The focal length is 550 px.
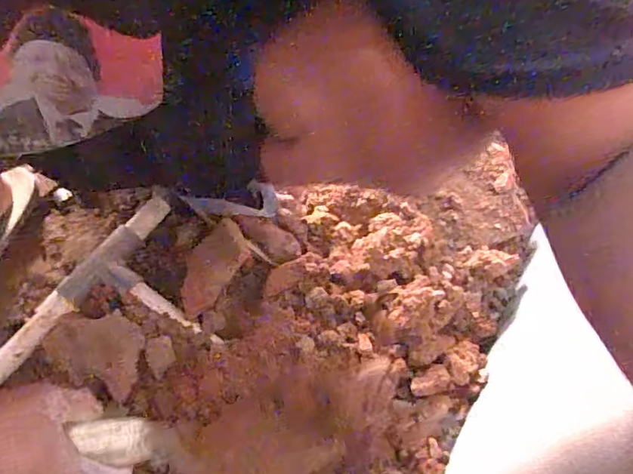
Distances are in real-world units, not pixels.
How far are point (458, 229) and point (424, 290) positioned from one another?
103 millimetres

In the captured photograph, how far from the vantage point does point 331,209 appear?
65.9cm

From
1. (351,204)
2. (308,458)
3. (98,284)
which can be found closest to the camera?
(308,458)

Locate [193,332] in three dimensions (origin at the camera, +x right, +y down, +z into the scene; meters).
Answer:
(-0.130, 0.102, 0.586)

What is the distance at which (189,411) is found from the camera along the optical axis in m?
0.548

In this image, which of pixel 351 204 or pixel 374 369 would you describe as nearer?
pixel 374 369

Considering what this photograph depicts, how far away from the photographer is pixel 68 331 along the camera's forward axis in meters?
0.570

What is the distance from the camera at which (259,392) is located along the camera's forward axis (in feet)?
1.820

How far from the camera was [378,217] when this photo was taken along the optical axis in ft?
2.128

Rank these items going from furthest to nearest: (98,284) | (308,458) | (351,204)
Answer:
(351,204), (98,284), (308,458)

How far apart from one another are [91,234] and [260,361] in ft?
0.905

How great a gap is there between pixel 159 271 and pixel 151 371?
11.3 cm

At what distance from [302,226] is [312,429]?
8.88 inches

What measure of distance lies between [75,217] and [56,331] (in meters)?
0.160

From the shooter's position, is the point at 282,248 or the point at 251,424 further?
the point at 282,248

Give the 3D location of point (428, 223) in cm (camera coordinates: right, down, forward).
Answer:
(12.9, -1.5, 63.4)

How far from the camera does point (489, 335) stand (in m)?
0.632

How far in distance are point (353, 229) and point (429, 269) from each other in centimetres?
9.9

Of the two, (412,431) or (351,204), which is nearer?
(412,431)

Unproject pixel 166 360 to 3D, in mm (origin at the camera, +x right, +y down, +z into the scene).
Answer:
(-155, 128, 570)

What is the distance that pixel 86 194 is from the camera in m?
0.676

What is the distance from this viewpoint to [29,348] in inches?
22.40

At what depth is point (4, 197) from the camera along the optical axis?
2.111 ft
